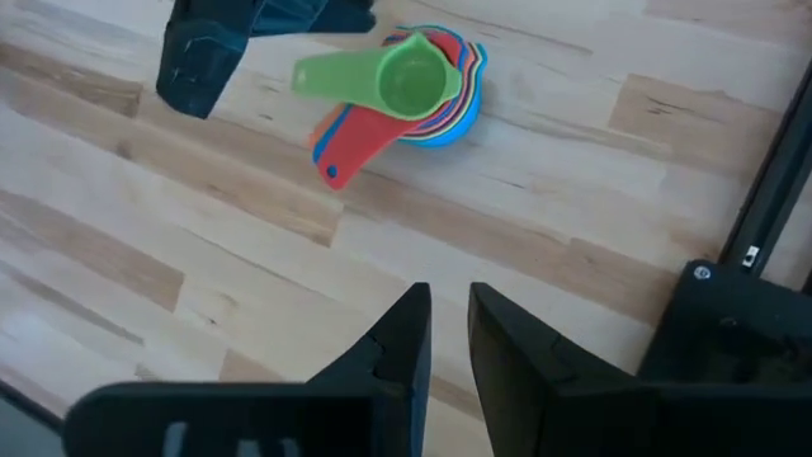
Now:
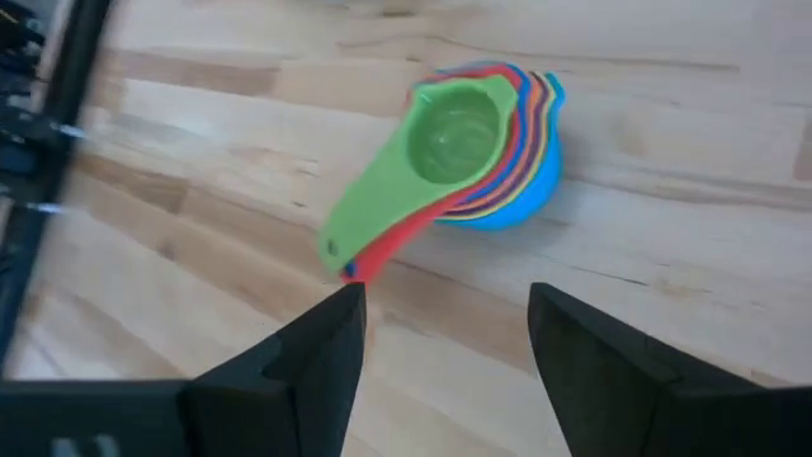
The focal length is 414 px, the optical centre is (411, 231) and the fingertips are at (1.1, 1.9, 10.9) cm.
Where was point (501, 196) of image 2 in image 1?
[442, 126]
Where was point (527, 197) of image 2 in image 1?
[458, 127]
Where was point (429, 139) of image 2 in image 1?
[393, 79]
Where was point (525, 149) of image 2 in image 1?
[460, 96]
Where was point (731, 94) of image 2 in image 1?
[585, 68]
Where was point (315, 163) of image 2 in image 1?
[277, 81]
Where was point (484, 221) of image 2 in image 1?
[429, 142]
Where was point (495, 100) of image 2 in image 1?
[443, 60]
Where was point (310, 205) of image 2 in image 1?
[275, 117]
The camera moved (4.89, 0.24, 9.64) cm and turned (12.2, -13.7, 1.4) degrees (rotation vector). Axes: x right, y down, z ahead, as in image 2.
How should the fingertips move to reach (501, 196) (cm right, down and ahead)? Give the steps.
In image 1: (442, 126)
Lens distortion: small
Without the rotation = (442, 126) rotated by (-12.2, 13.7, -1.4) degrees = (541, 212)
Disparity in x = 541 - 501 = 40 px
Pixels from centre = 541 - 411 = 130 px
Depth = (focal length · move right - pixels from centre · move ahead) / disparity = (414 · 4.89 - 130 · 9.64) / 40 = (2024.46 - 1253.2) / 40 = 771.26 / 40 = 19.3 cm
Right of the camera = (x - centre x) · depth / focal length = (501 - 411) · 19.3 / 414 = 4.2 cm
Down from the camera = (y - centre y) · depth / focal length = (196 - 231) · 19.3 / 414 = -1.6 cm
Offset = (right, down, depth) - fingertips = (4.2, -1.6, 19.3) - (1.1, 1.9, 10.9) = (3.1, -3.5, 8.4) cm
Between the fingers? no
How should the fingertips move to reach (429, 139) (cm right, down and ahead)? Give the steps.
In image 1: (393, 79)
Lens distortion: small
Without the rotation = (393, 79) rotated by (-12.2, 13.7, -1.4) degrees = (489, 171)
Disparity in x = 489 - 429 = 60 px
Pixels from centre = 489 - 411 = 78 px
Depth = (focal length · move right - pixels from centre · move ahead) / disparity = (414 · 4.89 - 78 · 9.64) / 60 = (2024.46 - 751.92) / 60 = 1272.54 / 60 = 21.2 cm
Right of the camera = (x - centre x) · depth / focal length = (429 - 411) · 21.2 / 414 = 0.9 cm
Down from the camera = (y - centre y) · depth / focal length = (139 - 231) · 21.2 / 414 = -4.7 cm
Offset = (right, down, depth) - fingertips = (0.9, -4.7, 21.2) - (1.1, 1.9, 10.9) = (-0.2, -6.6, 10.3) cm
Between the fingers? no
